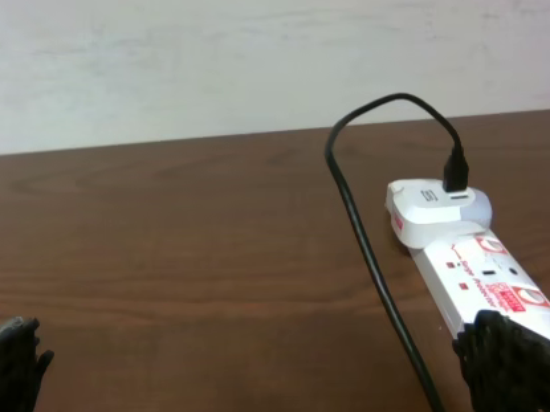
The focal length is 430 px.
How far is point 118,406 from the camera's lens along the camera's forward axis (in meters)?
0.267

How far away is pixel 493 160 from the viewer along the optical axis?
49.2 centimetres

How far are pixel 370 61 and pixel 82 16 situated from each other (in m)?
0.374

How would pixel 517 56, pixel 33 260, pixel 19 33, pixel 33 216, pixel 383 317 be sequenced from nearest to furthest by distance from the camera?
pixel 383 317
pixel 33 260
pixel 33 216
pixel 19 33
pixel 517 56

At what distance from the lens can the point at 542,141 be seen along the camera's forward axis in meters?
0.524

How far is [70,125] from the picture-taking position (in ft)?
1.934

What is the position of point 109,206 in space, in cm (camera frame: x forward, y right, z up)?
(47.6, -18.9, 0.0)

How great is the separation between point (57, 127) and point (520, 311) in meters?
0.586

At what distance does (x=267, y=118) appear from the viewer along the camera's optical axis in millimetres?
606

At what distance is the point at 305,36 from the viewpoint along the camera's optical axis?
1.812 ft

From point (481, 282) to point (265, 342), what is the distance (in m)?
0.156

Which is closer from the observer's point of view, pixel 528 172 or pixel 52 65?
pixel 528 172

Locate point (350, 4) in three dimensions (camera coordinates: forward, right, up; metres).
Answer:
(0.536, 0.093, 0.250)

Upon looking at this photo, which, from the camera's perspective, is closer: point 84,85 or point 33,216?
point 33,216

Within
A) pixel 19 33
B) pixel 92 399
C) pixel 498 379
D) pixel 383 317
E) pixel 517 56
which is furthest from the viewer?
pixel 517 56

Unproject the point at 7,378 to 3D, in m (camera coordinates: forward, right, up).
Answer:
(0.081, -0.053, -0.034)

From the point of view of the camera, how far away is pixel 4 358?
8.1 centimetres

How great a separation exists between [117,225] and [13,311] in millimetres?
130

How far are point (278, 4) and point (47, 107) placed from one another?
345 mm

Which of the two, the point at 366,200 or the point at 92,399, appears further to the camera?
the point at 366,200

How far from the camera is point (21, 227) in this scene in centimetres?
45.4

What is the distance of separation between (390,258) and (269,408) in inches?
6.47

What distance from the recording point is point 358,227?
1.323 feet
